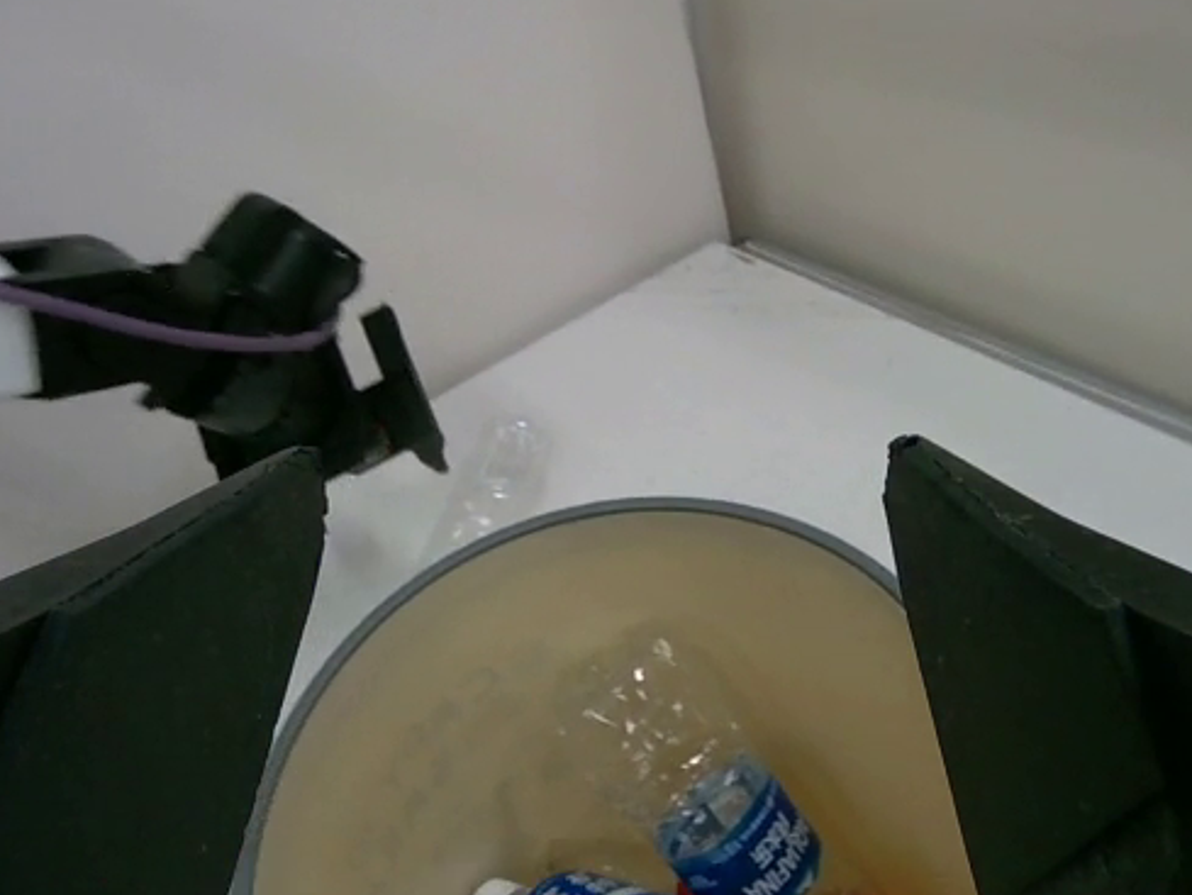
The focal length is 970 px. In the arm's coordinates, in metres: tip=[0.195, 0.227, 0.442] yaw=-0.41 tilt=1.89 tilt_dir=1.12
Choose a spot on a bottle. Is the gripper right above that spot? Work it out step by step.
Bottle: at (647, 723)
Spot straight below the gripper: below the picture
Error right in the picture ≈ -0.037 m
Error up in the picture ≈ 0.167 m
Picture right, in the arm's axes = (cos(yaw), sin(yaw)) = (cos(-0.41), sin(-0.41)) = (0.917, -0.399)
Picture up, in the arm's axes = (-sin(yaw), cos(yaw)) = (0.399, 0.917)
Move = error right × picture right + error up × picture up = -0.037 × (0.917, -0.399) + 0.167 × (0.399, 0.917) = (0.033, 0.168) m
Target = tip + move = (0.195, 0.227) + (0.033, 0.168) = (0.228, 0.395) m
Length of the move = √(0.033² + 0.168²) = 0.171 m
Lined up (within 0.02 m)? 0.171 ≥ 0.02, so no
